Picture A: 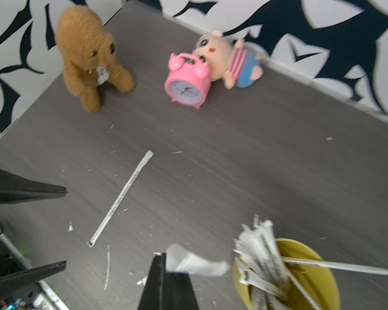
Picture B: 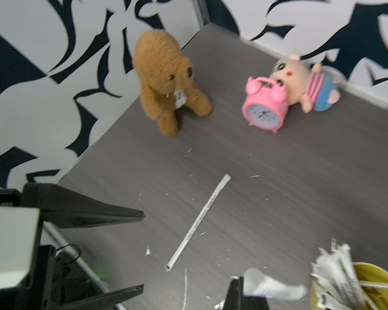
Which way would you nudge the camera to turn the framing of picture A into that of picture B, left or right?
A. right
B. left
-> B
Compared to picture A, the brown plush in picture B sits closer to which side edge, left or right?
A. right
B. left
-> A
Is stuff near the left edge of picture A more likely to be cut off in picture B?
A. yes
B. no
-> B
